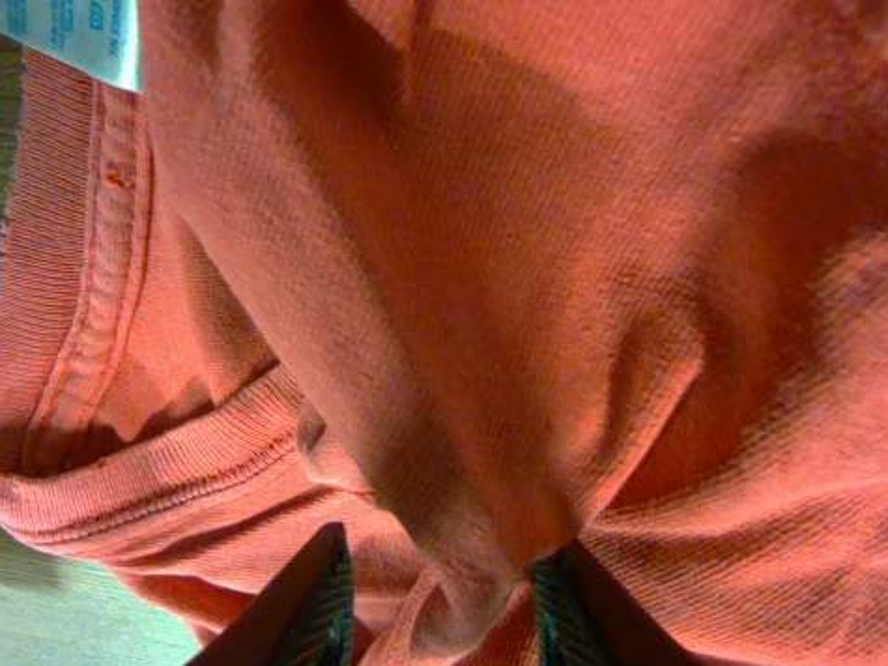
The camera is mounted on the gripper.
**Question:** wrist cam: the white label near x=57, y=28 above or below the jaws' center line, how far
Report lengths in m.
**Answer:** up by 0.074 metres

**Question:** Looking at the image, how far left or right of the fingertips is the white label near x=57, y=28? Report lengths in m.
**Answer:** left by 0.056 metres

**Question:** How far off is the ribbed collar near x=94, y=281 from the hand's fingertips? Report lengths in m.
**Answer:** approximately 0.078 metres

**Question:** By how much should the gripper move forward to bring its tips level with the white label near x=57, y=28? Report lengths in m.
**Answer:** approximately 0.027 metres

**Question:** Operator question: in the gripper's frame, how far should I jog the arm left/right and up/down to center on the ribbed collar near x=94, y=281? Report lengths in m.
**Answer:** left by 0.063 metres / up by 0.033 metres

